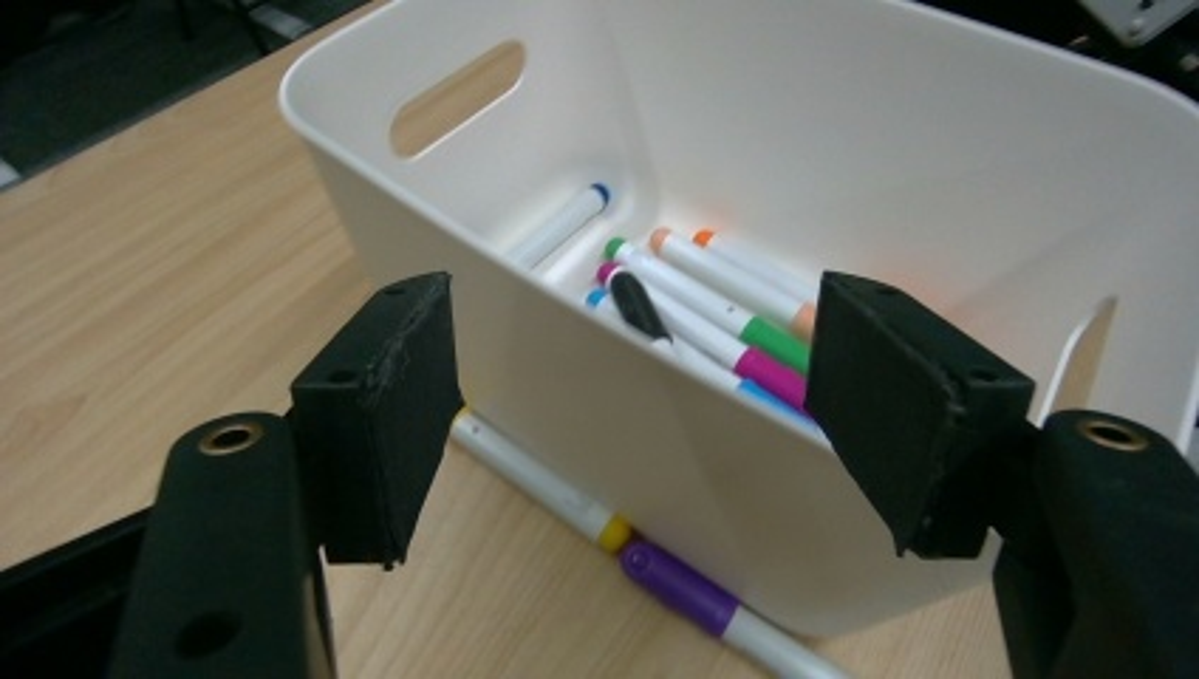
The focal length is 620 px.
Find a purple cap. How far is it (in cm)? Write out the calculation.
Pixel: (685, 589)
Opposite edges: (627, 551), (727, 620)
Size in pixels = √((727 − 627)² + (620 − 551)²) = 121 px
Physical size ≈ 4.5 cm
Depth = focal length × physical size ÷ size in pixels = 620 × 4.5 ÷ 121 = 23.1 cm
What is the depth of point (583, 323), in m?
0.146
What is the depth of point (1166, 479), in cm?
6.2
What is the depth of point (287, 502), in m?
0.061
